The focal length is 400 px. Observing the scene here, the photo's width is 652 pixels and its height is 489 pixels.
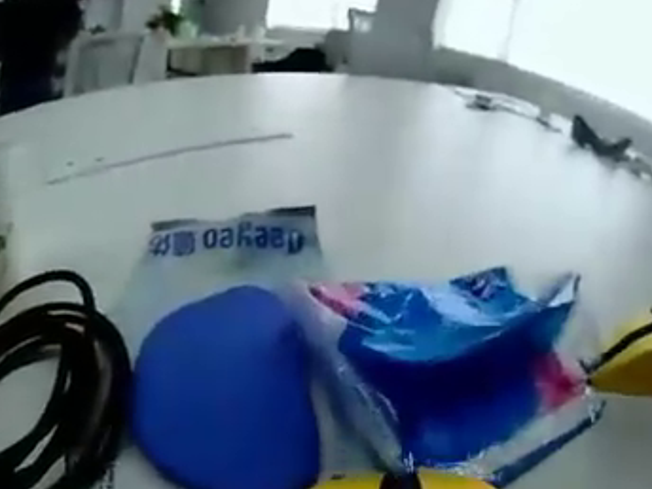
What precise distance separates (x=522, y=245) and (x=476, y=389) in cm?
19.7

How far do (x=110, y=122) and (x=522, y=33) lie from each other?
2394 millimetres

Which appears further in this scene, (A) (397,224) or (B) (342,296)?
(A) (397,224)

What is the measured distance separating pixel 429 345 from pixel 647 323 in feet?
0.39

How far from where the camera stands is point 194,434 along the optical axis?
12.3 centimetres

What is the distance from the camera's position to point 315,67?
2476 mm

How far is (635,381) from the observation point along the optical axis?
0.13m

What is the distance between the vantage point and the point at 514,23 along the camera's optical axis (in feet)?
6.70

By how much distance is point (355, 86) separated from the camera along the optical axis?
0.94 meters

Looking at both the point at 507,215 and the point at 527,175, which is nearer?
the point at 507,215

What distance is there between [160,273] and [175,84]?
740 millimetres

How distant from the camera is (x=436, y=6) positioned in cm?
239.5

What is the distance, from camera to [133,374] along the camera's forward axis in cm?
14.1

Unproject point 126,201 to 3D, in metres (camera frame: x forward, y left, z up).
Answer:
(0.296, 0.162, 0.039)

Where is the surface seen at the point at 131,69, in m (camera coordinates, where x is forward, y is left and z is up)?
(1.766, 1.023, 0.923)

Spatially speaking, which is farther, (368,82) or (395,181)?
(368,82)

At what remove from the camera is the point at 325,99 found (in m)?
0.72

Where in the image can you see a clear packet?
(478, 387)
